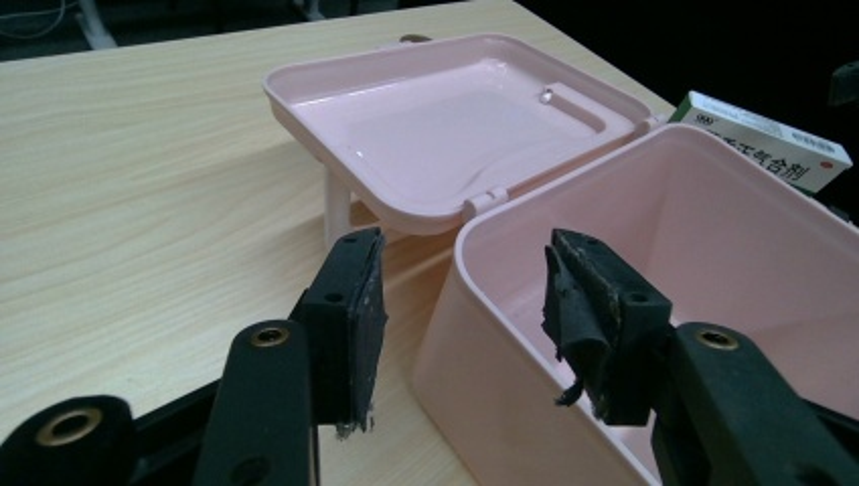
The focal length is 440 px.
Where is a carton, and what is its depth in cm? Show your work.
Pixel: (762, 142)
Endpoints: (688, 95), (835, 176)
Apparent size = sqrt((835 - 688)**2 + (176 - 95)**2) = 168 px
True size ~ 14.2 cm
Distance = focal length * true size / apparent size = 440 * 14.2 / 168 = 37.2 cm
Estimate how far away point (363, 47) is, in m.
0.505
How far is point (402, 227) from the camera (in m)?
0.197
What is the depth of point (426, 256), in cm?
32.8
